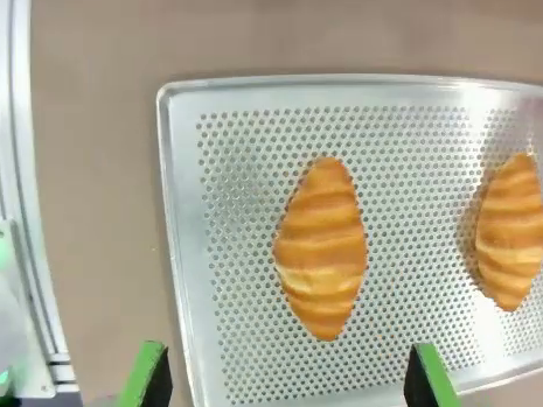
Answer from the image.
In the real scene, the spot at pixel 380,147 and the tray @ 231,176 are separated by 12.3 cm, point to point.
From the spot at pixel 265,314 to the spot at pixel 524,76 it is 32.9 cm.
From the lens, the tray @ 231,176 is about 33.2 cm away.
